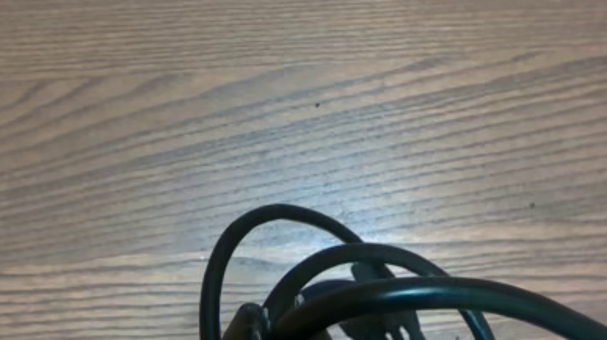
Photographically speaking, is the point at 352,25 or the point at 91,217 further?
the point at 352,25

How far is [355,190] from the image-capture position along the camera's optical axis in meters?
0.322

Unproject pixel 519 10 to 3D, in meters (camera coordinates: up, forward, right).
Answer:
(0.118, 0.375, 0.159)

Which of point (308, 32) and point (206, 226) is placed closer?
point (206, 226)

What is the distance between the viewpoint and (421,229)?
31.8 cm

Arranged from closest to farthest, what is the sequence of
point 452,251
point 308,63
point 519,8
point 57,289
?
point 57,289 → point 452,251 → point 308,63 → point 519,8

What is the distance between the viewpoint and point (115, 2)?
0.347 m

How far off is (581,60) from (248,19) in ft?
0.782

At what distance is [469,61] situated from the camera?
0.358 metres

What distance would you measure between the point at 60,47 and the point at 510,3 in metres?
0.321

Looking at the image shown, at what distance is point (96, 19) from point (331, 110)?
0.173 meters

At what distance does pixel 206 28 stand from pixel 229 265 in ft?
0.533

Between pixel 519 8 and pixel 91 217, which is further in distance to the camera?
pixel 519 8

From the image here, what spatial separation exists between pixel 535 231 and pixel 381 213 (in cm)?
9.7

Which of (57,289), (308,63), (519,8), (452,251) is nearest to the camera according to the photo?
(57,289)

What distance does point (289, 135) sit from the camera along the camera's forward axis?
0.329m

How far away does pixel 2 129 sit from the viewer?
12.32 inches

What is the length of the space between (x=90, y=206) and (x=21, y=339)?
81 millimetres

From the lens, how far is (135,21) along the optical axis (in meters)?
0.344

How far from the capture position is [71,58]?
33.1cm

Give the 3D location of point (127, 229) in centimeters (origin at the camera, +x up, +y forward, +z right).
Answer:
(-3.5, 30.1, -10.5)

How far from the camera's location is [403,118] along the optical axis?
339 millimetres

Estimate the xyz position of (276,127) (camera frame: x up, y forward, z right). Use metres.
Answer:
(0.028, 0.329, -0.017)
